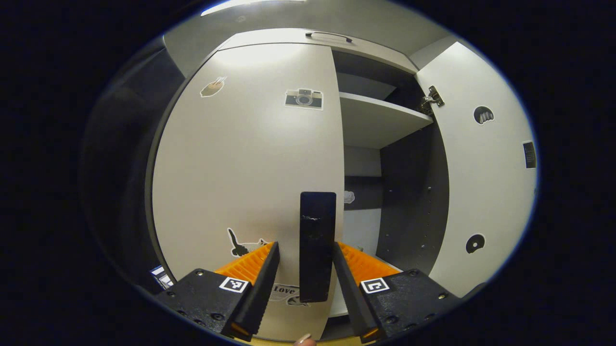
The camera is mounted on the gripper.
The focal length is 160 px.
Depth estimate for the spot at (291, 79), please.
18 centimetres
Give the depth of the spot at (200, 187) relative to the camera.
14 centimetres
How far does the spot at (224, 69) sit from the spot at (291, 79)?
13 centimetres
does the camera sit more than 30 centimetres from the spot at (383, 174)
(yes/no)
Yes
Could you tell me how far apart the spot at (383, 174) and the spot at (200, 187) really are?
52 centimetres
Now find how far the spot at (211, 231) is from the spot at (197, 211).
3 centimetres
